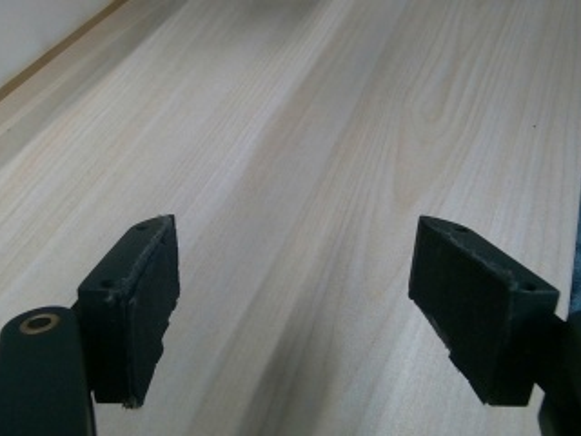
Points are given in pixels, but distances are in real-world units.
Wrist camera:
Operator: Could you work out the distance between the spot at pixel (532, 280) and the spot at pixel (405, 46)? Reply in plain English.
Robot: The spot at pixel (532, 280) and the spot at pixel (405, 46) are 17.8 cm apart.
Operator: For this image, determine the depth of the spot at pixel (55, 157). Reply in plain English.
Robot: The range from the camera to the spot at pixel (55, 157) is 16.4 cm.
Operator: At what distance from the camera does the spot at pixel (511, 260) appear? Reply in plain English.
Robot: The z-distance from the camera to the spot at pixel (511, 260) is 8.1 cm.
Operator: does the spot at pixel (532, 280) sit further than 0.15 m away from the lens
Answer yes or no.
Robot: No.
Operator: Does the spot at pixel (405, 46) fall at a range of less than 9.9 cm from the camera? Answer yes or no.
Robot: No.
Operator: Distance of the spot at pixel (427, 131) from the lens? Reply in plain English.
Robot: Measured from the camera, the spot at pixel (427, 131) is 19.0 cm away.
